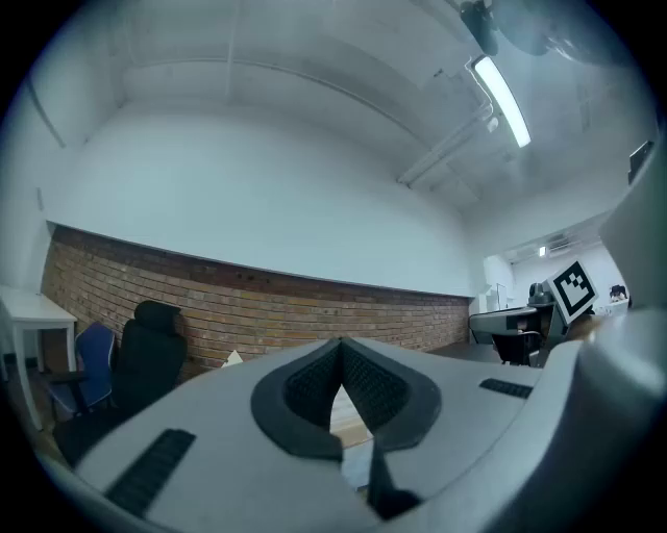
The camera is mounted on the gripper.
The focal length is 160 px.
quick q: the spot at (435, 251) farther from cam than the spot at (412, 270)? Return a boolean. True
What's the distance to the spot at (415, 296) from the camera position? 1.60m.
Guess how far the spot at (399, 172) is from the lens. 1.84m.
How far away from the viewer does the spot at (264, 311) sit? 0.97m.
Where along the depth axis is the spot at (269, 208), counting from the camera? 1.00m.
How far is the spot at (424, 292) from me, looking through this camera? 1.49m.
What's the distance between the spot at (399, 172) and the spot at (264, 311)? 2.21m.
